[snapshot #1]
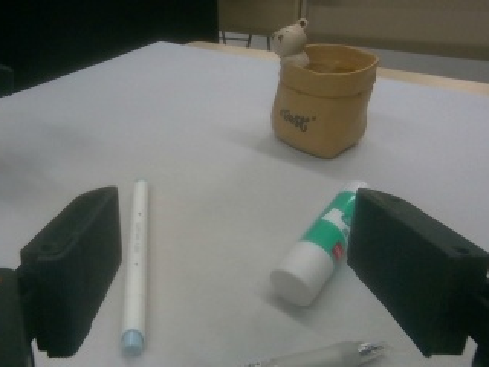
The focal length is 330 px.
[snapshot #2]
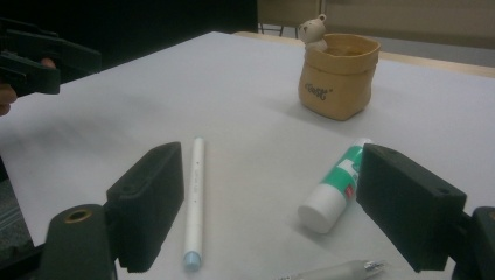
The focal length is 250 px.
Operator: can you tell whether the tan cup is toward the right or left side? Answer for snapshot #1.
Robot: right
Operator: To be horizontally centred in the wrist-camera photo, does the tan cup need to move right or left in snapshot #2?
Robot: left
